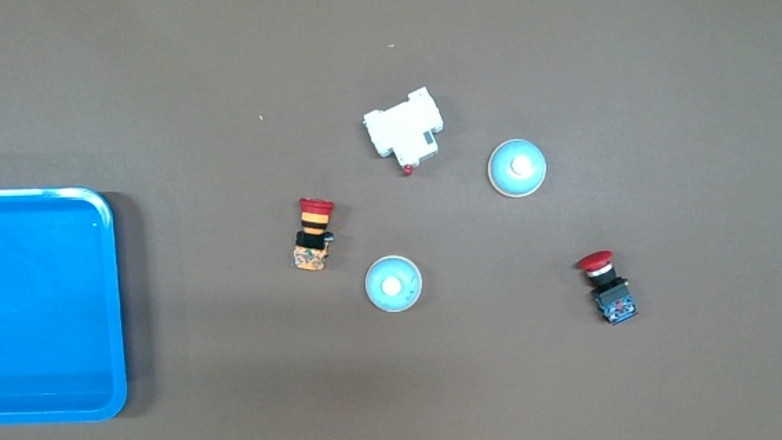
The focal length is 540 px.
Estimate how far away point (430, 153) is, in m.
0.58
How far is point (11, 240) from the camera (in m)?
0.61
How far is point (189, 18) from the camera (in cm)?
59.1
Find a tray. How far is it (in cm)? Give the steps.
Position in the image: (59, 366)
Edges: (60, 188), (60, 421)
Apparent span = 421 - 188 = 233 px
True span ≈ 26.5 cm
Depth = focal length × true span / apparent span = 540 × 26.5 / 233 = 61.4 cm
